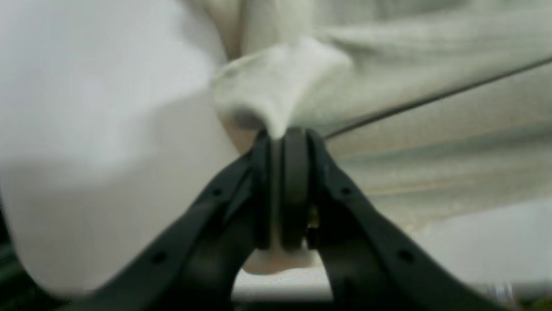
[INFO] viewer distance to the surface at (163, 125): 24.4cm.
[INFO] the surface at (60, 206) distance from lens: 28.1cm.
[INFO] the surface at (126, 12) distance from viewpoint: 23.6cm.
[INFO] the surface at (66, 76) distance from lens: 26.1cm.
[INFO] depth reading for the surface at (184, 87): 23.3cm.
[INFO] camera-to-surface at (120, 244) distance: 26.9cm.
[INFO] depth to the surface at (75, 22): 25.0cm.
